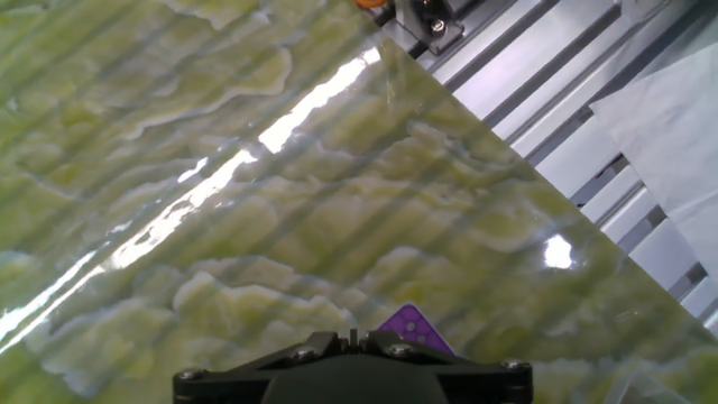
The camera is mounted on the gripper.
how far away is the point at <113, 95> from the point at <92, 260>
Answer in cm. Answer: 13.1 cm
how far away is the point at <331, 168> from the point at <102, 38>
Answer in cm. Answer: 22.8 cm
how far away is the point at <128, 329> from the point at <579, 193>
Answer in cm. Answer: 31.2 cm
I need to know which is nearer the camera, the point at <113, 95> or the point at <128, 329>. Answer: the point at <128, 329>
Of the point at <102, 38> and the point at <579, 193>, which sits deeper in the scene? Answer: the point at <102, 38>
